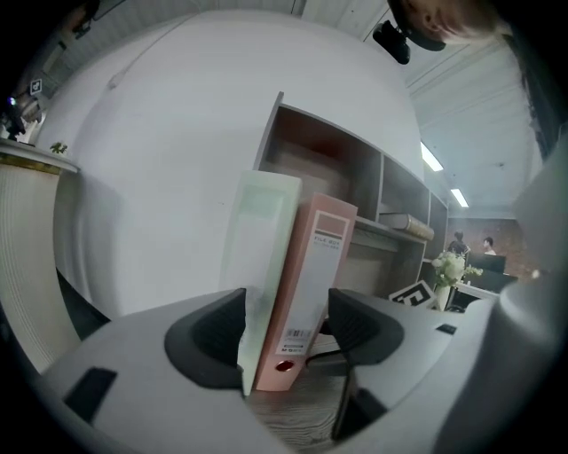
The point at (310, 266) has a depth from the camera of 13.5 cm.
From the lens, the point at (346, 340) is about 6.1 cm away.
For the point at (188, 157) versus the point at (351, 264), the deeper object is the point at (351, 264).
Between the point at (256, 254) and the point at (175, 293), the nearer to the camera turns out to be the point at (256, 254).
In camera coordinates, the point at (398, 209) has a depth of 48.8 cm.
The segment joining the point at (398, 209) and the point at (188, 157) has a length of 82.2 cm.
